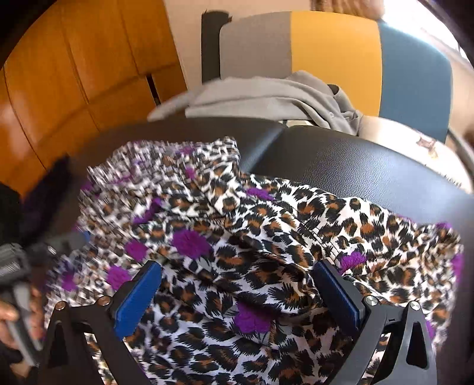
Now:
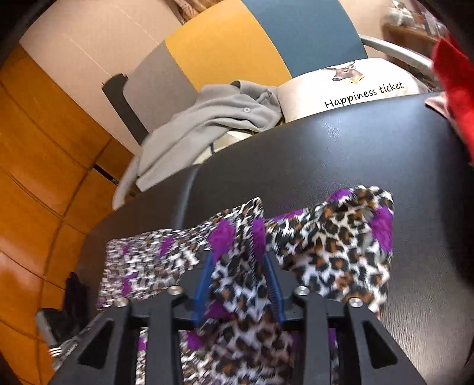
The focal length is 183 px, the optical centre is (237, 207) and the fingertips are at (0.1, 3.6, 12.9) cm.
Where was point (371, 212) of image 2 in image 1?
[452, 253]
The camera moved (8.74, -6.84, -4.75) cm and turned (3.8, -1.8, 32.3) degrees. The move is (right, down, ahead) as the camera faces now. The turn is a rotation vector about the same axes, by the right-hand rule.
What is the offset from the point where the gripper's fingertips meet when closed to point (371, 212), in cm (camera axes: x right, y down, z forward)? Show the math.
Same point in image 1: (452, 253)
Lens distortion: too large to triangulate
Estimated depth ≈ 11.0 cm
Right of the camera ≈ 10.1 cm
Down from the camera ≈ 0.4 cm
Offset = (right, down, depth) - fingertips = (10.1, 0.4, 11.0) - (0.1, 3.6, 12.9) = (10.0, -3.2, -1.9) cm
Between the fingers? no
